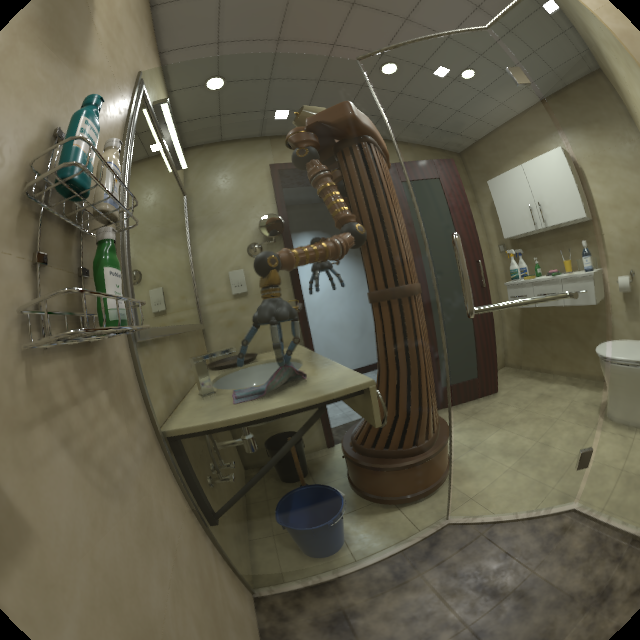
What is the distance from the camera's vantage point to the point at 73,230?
0.30 metres

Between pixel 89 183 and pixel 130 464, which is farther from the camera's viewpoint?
pixel 130 464

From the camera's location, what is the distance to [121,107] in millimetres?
414

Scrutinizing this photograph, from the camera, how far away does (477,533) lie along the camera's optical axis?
2.158 ft

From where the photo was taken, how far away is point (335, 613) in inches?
18.40

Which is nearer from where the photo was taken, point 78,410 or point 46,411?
point 46,411

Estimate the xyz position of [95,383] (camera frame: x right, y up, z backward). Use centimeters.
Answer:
(-39.7, -11.2, -32.8)

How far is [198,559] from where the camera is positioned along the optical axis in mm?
407

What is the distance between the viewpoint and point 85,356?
1.035 ft

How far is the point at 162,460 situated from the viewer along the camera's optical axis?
49.7 centimetres

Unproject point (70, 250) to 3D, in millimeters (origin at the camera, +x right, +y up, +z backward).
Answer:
(-439, 122, -294)

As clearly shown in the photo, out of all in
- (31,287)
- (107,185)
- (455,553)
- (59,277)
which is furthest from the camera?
(455,553)

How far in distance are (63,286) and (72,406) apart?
192 millimetres

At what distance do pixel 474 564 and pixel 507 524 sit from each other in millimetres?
239

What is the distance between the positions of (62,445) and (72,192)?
0.36 metres

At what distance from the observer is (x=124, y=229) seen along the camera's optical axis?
15.75 inches

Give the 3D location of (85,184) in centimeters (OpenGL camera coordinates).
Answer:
(-34.1, 19.7, -23.0)

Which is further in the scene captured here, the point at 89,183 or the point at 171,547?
the point at 171,547

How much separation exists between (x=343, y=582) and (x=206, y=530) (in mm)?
557

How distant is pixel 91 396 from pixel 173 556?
1.240 ft

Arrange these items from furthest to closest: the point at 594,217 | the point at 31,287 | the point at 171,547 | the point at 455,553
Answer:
the point at 594,217 → the point at 455,553 → the point at 171,547 → the point at 31,287

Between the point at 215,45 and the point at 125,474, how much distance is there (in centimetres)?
166.1

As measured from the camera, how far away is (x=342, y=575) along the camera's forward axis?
0.64m
